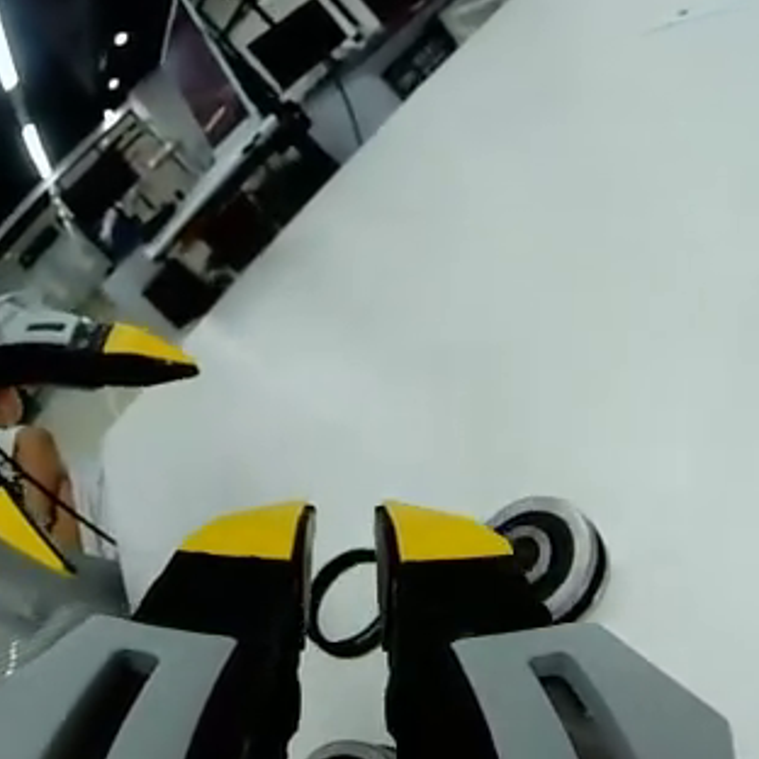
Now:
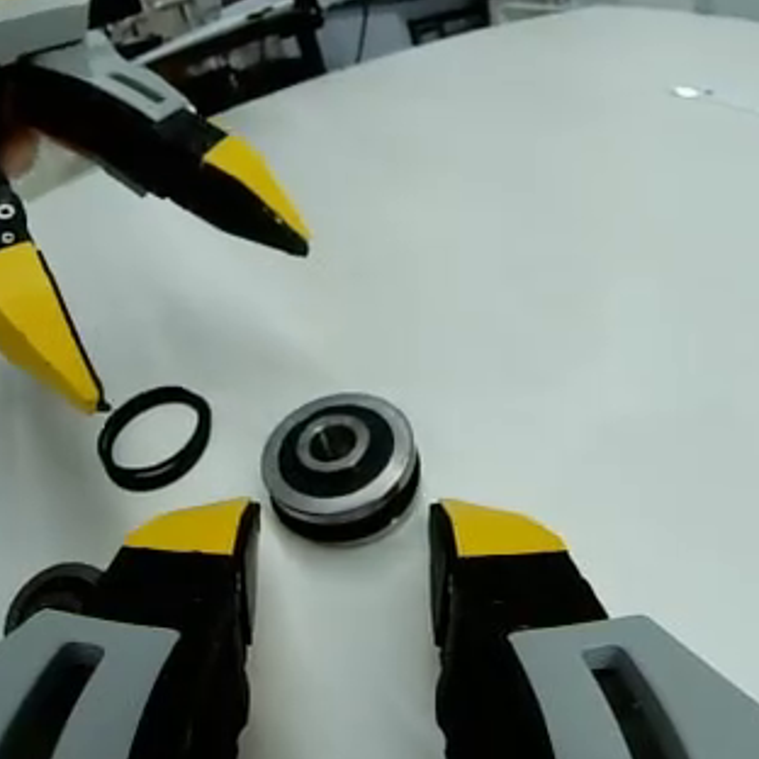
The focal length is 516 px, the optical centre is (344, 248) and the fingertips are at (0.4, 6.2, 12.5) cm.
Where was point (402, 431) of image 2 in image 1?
[576, 521]
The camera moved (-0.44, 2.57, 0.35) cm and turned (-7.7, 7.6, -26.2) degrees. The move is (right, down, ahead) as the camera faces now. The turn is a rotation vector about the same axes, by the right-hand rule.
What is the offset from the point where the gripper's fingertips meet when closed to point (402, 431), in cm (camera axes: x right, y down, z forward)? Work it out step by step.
In image 1: (576, 521)
Lens distortion: too large to triangulate
Estimated depth ≈ 13.1 cm
Right of the camera ≈ 1.6 cm
Down from the camera ≈ 4.9 cm
Offset = (right, down, depth) - fingertips = (1.6, 4.9, 13.1) - (0.4, 6.2, 12.5) = (1.2, -1.3, 0.6) cm
Between the fingers? maybe
